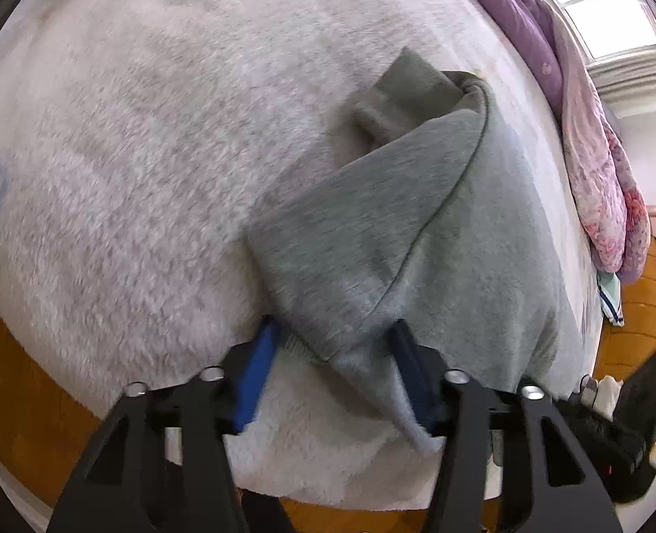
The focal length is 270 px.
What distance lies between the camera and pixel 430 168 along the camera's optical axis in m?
0.11

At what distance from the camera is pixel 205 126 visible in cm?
9.8

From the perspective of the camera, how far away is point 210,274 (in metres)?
0.10

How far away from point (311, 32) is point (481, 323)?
20.1 cm

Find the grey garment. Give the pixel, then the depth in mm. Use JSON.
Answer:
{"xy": [405, 220], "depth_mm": 107}

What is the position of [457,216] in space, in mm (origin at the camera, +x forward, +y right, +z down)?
(114, 60, -23)

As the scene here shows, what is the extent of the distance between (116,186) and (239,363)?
85 mm

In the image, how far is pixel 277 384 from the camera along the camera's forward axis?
11.5 centimetres

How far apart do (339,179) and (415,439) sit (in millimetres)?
139

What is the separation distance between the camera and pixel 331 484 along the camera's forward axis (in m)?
0.13

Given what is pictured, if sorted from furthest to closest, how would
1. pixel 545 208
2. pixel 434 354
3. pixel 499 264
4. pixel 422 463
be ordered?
1. pixel 545 208
2. pixel 422 463
3. pixel 499 264
4. pixel 434 354

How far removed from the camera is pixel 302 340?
115 mm

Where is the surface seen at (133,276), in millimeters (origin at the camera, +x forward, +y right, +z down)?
(86, -76, 4)

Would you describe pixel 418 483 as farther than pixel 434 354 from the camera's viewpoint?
Yes

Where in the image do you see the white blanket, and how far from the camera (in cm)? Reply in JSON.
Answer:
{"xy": [136, 171], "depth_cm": 8.5}

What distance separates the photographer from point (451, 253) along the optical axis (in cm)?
11.6

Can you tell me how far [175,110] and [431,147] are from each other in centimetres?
11.7

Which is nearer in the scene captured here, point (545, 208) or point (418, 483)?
point (418, 483)

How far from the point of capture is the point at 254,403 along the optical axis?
0.07 metres
